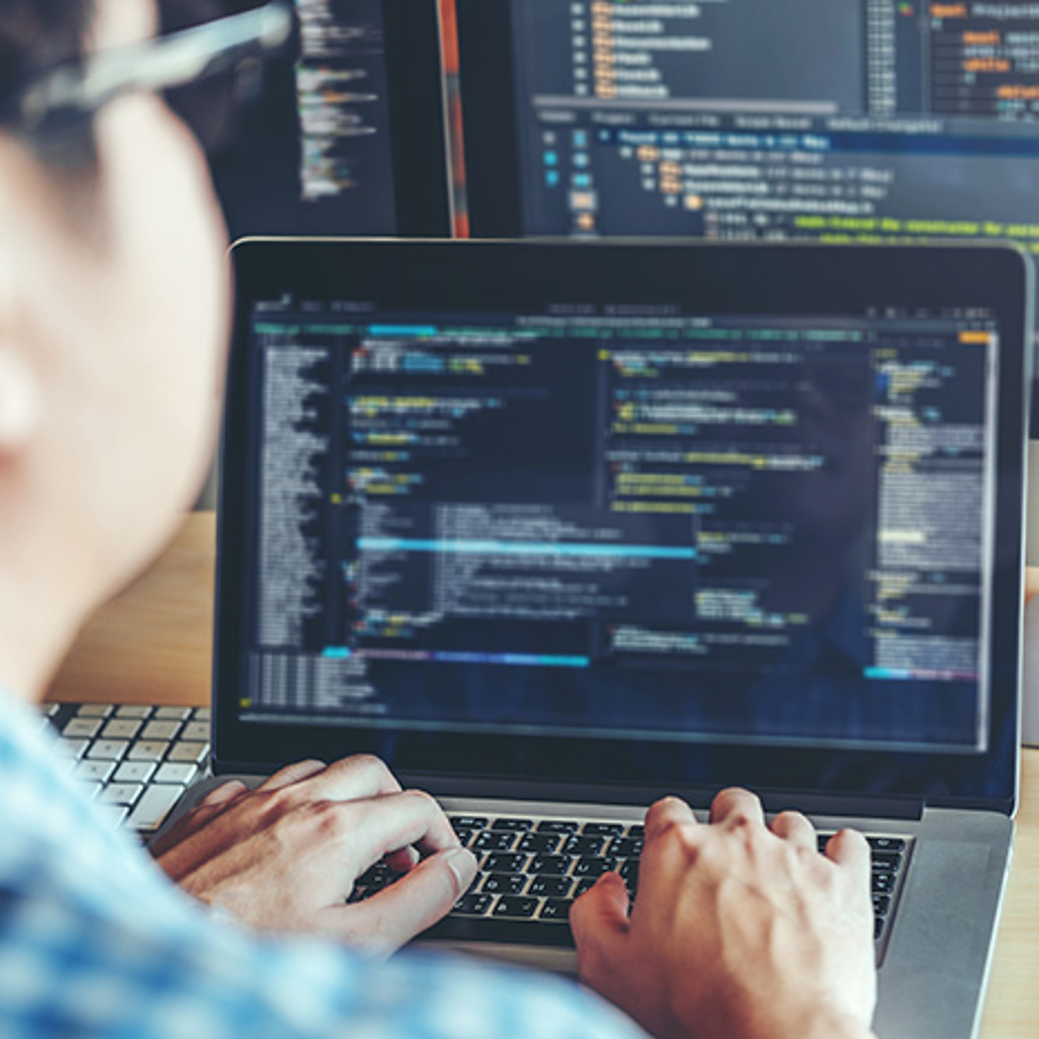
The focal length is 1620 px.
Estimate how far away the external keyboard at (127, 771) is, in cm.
85.3
